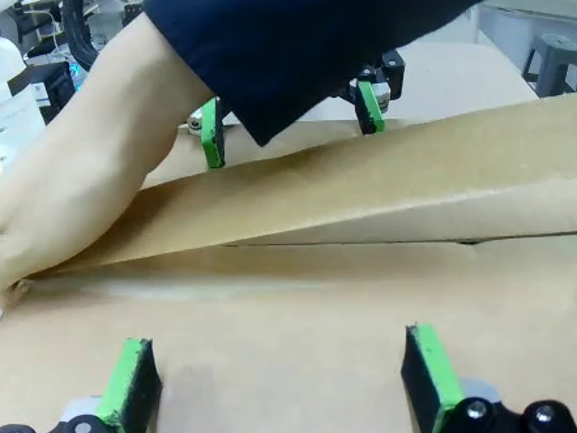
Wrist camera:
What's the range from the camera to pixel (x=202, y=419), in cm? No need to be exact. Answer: approx. 15 cm
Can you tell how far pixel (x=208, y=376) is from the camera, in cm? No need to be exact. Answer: approx. 16 cm
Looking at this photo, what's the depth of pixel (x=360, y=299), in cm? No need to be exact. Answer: approx. 19 cm
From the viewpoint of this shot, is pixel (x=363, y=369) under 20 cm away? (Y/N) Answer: Y
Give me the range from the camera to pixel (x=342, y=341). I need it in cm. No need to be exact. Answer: approx. 17 cm
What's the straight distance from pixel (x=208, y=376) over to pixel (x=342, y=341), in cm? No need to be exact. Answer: approx. 5 cm
